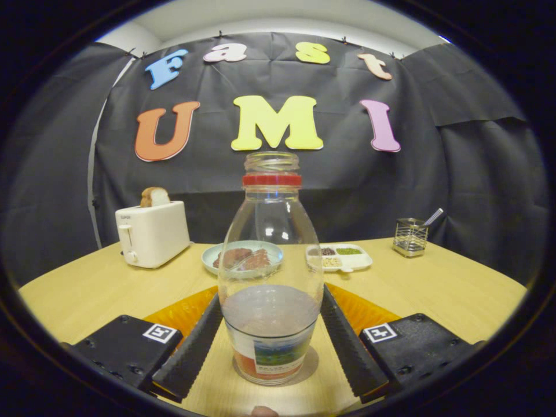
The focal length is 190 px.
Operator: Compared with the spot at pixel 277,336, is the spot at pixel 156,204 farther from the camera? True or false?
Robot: True.
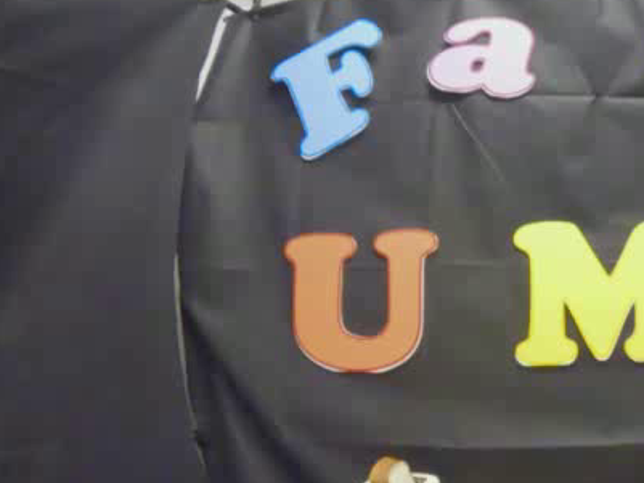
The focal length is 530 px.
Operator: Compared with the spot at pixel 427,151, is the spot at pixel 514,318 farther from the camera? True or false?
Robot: False.
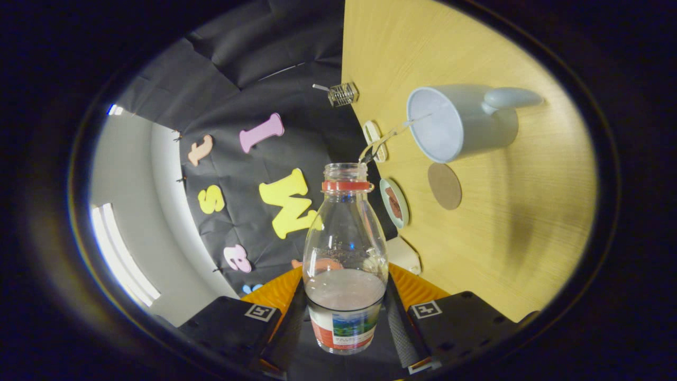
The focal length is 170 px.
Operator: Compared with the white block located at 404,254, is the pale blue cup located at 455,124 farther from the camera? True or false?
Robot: False.
